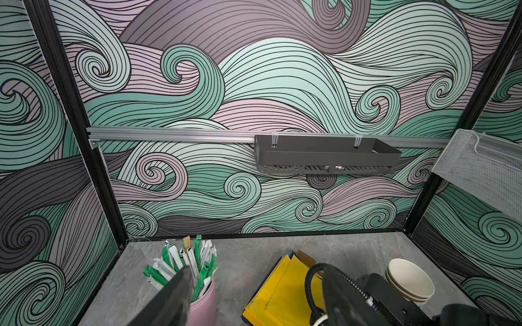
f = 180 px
Determine how far the end effector tips are from the pink cup. (Unit: metres)
=> 0.411 m
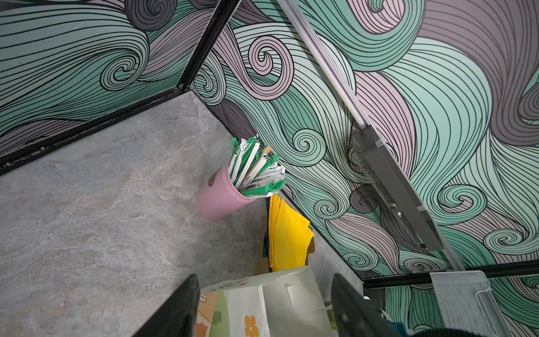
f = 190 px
Determine how far the end effector tips are from the pink cup. (Unit: metres)
=> 0.363 m
